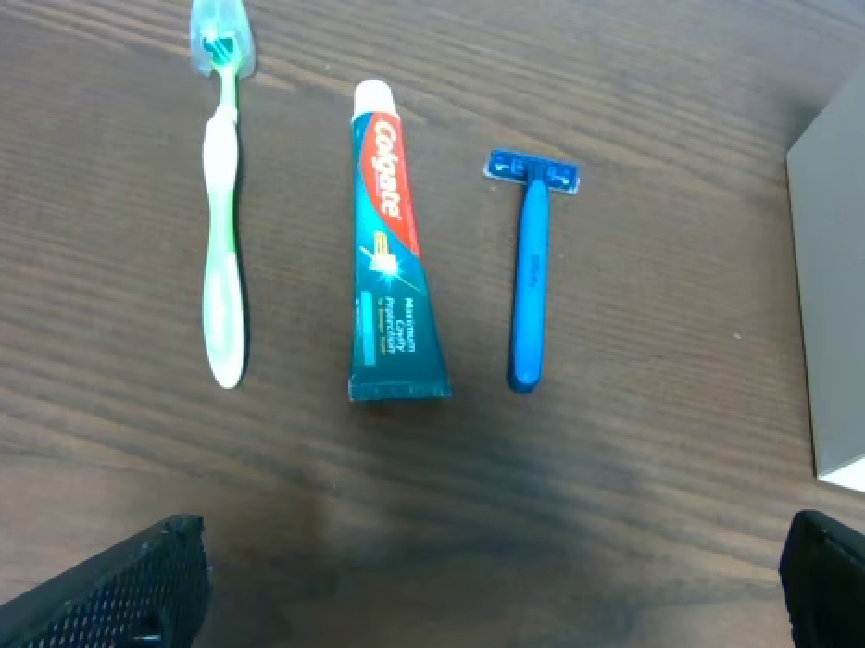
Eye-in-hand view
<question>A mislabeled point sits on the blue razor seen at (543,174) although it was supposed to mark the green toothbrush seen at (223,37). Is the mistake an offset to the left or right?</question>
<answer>right</answer>
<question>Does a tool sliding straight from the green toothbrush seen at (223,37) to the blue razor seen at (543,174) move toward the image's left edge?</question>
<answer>no</answer>
